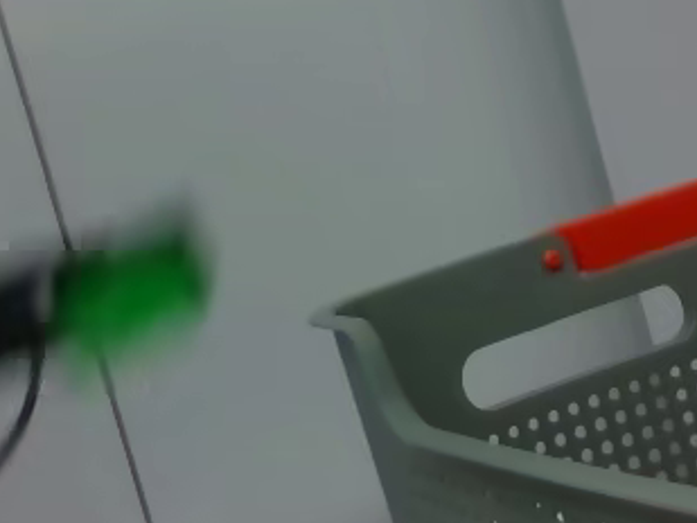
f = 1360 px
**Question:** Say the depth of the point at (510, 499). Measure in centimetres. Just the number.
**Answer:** 41.0

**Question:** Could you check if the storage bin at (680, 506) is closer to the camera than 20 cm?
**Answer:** no

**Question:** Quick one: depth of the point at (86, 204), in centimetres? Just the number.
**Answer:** 81.5

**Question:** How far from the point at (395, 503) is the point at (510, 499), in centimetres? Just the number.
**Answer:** 10.3

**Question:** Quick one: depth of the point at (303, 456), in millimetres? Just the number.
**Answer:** 872

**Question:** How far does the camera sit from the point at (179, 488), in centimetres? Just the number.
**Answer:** 84.1

